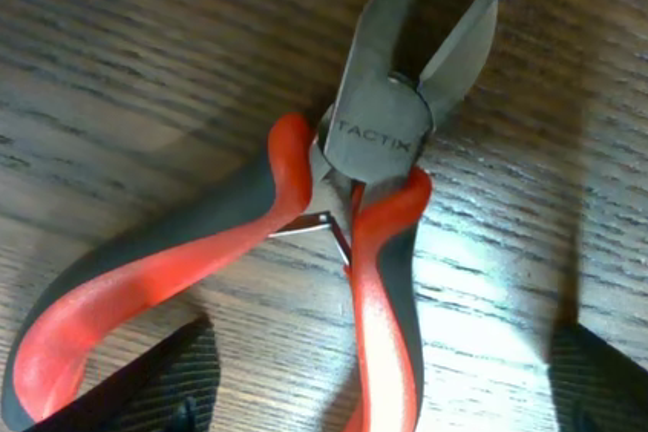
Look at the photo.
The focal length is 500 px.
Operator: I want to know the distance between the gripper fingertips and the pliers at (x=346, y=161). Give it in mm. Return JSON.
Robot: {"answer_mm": 45}
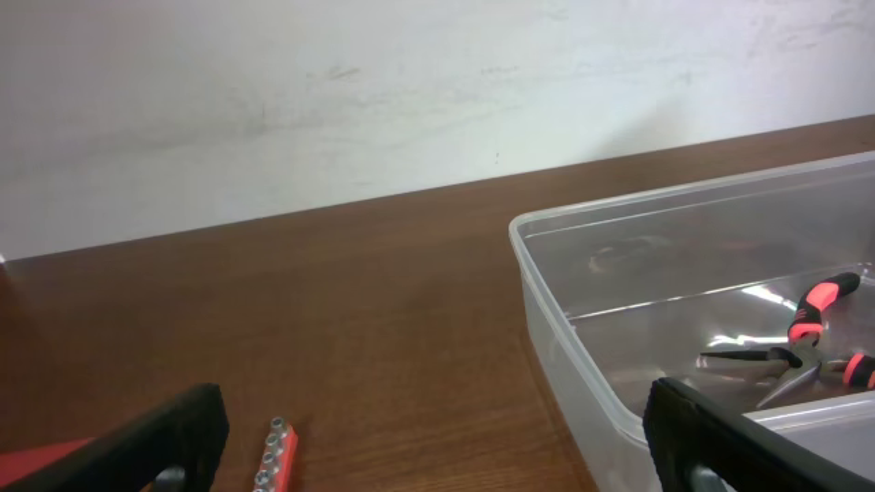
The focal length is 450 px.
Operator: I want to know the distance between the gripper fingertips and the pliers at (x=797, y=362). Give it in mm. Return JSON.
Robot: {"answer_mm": 298}
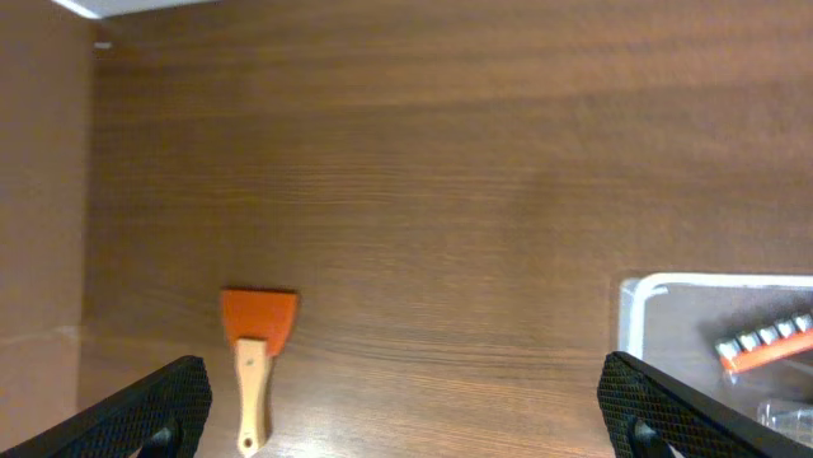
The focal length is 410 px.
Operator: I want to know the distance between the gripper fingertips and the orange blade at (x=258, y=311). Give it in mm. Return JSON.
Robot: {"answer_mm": 408}
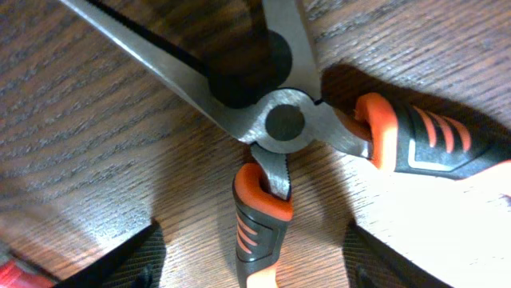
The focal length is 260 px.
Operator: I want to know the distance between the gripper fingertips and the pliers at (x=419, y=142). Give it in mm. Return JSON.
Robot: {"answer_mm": 63}
